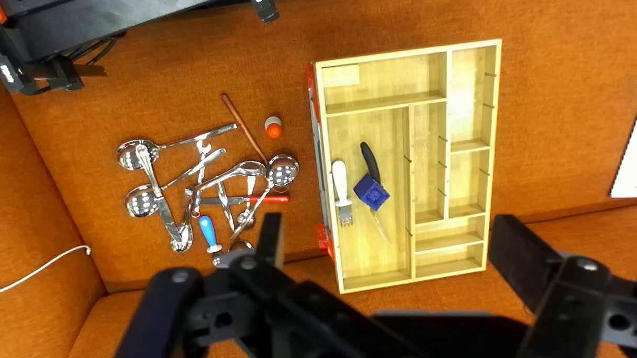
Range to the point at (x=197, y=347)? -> 4.3 inches.
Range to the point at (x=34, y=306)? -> 26.3 inches.
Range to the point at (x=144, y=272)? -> 32.5 inches.
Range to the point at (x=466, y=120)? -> 25.8 inches.
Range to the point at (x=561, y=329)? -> 3.2 inches.
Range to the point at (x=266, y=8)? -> 18.4 inches.
